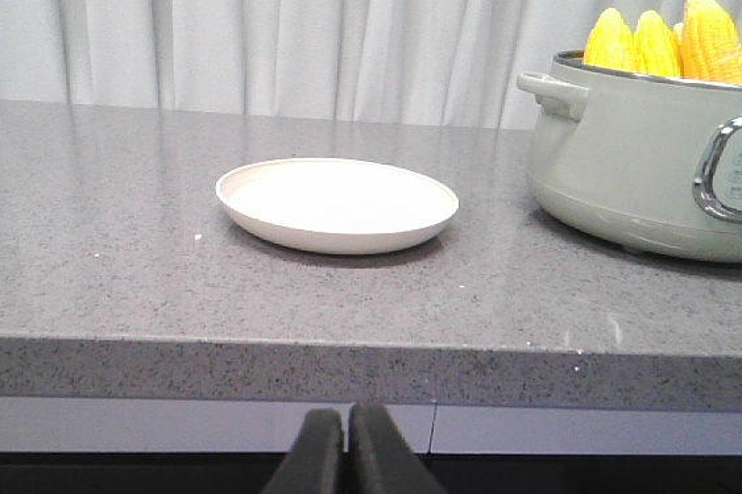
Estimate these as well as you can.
- Is the gap between the fingertips and the pot at (650, 162) smaller than 200 mm? True or false?
- False
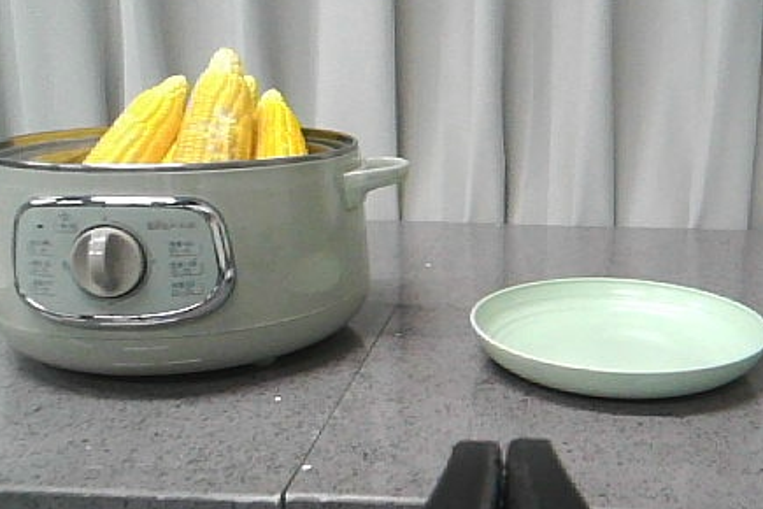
- Is the gap between the fingertips and the pot at (125, 269) smaller than 200 mm? True or false?
- False
